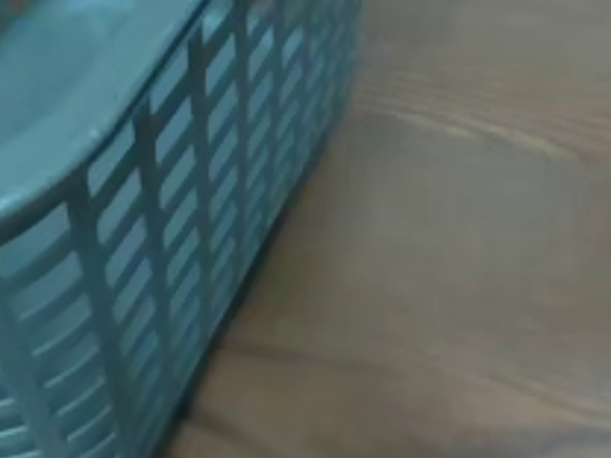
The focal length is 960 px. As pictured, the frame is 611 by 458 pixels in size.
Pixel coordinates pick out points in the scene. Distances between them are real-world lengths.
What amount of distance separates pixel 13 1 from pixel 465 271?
0.362 m

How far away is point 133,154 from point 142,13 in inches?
1.63

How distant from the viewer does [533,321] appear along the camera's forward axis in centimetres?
51.6

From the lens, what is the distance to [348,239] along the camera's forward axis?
1.825 ft

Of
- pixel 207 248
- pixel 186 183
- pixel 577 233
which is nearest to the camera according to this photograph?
pixel 186 183

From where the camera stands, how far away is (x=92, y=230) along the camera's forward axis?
269mm

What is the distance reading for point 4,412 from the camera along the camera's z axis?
301 millimetres

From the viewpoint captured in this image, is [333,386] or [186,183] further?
[333,386]

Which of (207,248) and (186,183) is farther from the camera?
(207,248)

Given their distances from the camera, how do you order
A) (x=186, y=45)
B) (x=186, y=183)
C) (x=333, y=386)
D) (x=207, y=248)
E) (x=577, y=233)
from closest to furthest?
(x=186, y=45) < (x=186, y=183) < (x=207, y=248) < (x=333, y=386) < (x=577, y=233)

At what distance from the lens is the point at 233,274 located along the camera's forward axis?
0.456 metres

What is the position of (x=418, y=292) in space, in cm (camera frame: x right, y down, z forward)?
(6.2, 3.4, 53.1)

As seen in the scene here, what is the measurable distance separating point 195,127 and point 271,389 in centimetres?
21.5

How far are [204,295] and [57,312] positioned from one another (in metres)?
0.139

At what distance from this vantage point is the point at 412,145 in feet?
1.988

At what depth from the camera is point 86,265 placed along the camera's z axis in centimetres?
27.6

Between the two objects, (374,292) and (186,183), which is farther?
(374,292)

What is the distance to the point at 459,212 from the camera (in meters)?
0.568

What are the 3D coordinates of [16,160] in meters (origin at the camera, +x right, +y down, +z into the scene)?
(-0.066, -0.016, 0.219)

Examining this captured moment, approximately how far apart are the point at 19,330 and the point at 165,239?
0.261 ft

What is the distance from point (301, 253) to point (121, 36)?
31.2 cm

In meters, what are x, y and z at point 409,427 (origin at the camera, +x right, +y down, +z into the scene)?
(0.051, 0.097, 0.478)

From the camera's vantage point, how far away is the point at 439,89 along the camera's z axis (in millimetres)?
639
